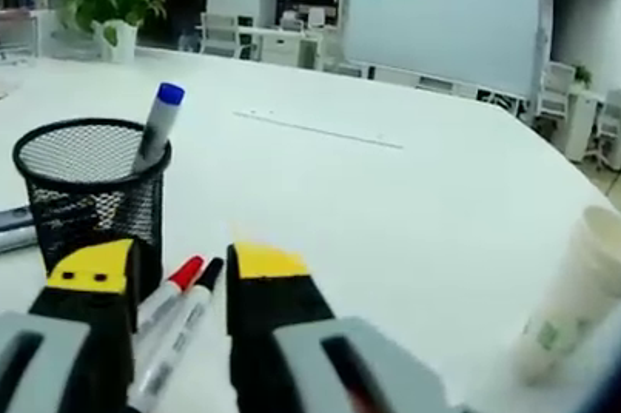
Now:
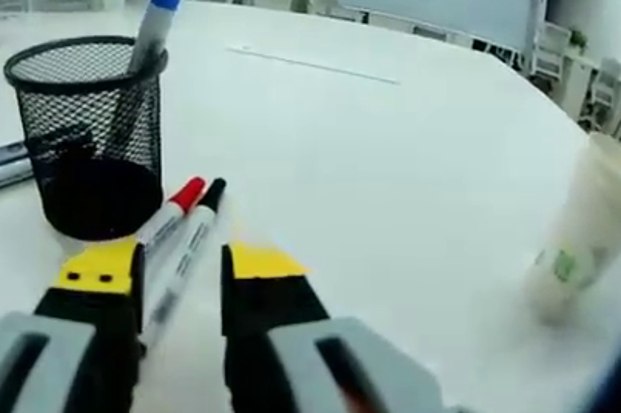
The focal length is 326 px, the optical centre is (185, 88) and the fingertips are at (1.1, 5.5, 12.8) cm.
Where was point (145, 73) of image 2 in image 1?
[149, 173]
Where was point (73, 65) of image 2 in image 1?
[80, 149]
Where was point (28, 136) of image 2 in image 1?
[33, 202]
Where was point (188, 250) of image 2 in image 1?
[184, 328]
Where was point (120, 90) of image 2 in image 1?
[125, 190]
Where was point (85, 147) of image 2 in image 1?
[88, 217]
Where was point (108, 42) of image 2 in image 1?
[116, 125]
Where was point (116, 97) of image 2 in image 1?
[121, 194]
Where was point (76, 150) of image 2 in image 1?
[80, 220]
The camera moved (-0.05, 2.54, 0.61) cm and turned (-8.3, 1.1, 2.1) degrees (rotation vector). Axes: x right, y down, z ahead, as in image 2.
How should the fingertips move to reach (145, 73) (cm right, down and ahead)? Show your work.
Same point in image 1: (149, 173)
Lens distortion: small
With the camera's turn undone = (149, 173) rotated by (8.3, -1.1, -2.1) degrees = (146, 126)
Disparity in y = 126 - 73 = 53 px
Pixels from centre = 126 - 88 = 38 px
Depth = (focal length × move down - pixels from centre × move ahead) / disparity = (326 × 2.54 - 38 × 0.61) / 53 = (828.04 - 23.18) / 53 = 804.86 / 53 = 15.2 cm
Right of the camera = (x - centre x) × depth / focal length = (145 - 185) × 15.2 / 326 = -1.9 cm
Down from the camera = (y - centre y) × depth / focal length = (73 - 88) × 15.2 / 326 = -0.7 cm
Offset = (right, down, depth) - fingertips = (-1.9, -0.7, 15.2) - (1.1, 5.5, 12.8) = (-3.0, -6.2, 2.4) cm
Between the fingers? no
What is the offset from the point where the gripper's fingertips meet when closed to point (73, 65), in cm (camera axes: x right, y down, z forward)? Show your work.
Same point in image 1: (80, 149)
Lens distortion: too large to triangulate
Depth ≈ 20.2 cm
Right of the camera ≈ -7.3 cm
Down from the camera ≈ -1.5 cm
Offset = (right, down, depth) - fingertips = (-7.3, -1.5, 20.2) - (1.1, 5.5, 12.8) = (-8.4, -7.0, 7.4) cm
Between the fingers? no
